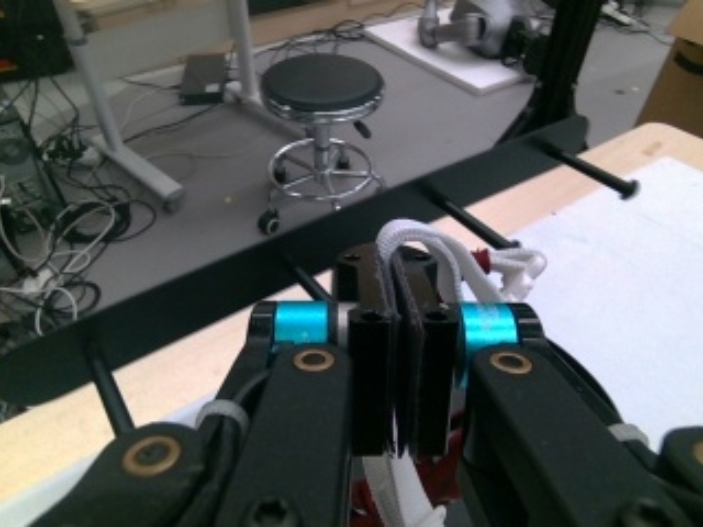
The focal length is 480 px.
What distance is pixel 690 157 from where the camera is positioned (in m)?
0.592

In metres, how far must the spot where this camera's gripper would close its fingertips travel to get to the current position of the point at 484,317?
0.033

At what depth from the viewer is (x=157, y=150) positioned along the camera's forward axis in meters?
1.809

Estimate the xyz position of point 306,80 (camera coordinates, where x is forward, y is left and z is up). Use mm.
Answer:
(1217, 116, 470)

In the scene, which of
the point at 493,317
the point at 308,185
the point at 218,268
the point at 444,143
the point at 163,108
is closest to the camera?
the point at 493,317

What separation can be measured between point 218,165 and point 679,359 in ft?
5.302

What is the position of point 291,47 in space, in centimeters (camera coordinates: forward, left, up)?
(251.3, 32.2, 114.8)

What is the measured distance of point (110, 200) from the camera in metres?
1.558

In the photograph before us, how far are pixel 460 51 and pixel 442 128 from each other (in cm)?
72.1

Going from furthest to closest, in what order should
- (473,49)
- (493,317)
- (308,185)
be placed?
1. (473,49)
2. (308,185)
3. (493,317)

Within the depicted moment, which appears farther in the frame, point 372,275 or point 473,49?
point 473,49

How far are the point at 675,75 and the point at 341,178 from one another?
1.140 m

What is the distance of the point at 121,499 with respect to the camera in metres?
0.049

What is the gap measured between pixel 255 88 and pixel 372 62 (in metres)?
0.710

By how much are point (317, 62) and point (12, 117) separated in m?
0.844

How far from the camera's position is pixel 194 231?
1.478 m

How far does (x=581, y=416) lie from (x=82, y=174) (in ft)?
6.248

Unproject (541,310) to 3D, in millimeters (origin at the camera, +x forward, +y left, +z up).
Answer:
(390, -153, -38)

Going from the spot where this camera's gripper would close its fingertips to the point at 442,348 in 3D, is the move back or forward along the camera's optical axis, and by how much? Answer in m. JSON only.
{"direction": "back", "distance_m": 0.034}

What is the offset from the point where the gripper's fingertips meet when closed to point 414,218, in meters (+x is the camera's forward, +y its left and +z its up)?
(0.075, -0.018, 0.025)

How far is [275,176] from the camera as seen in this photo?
1.564m

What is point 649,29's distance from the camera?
109.12 inches

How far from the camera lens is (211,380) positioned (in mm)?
351

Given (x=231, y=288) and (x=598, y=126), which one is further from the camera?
(x=598, y=126)

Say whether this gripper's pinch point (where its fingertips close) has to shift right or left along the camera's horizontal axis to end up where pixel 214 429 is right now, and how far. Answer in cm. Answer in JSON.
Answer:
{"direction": "left", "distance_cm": 2.4}

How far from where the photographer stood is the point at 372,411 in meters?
0.084

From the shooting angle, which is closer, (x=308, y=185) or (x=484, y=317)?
(x=484, y=317)
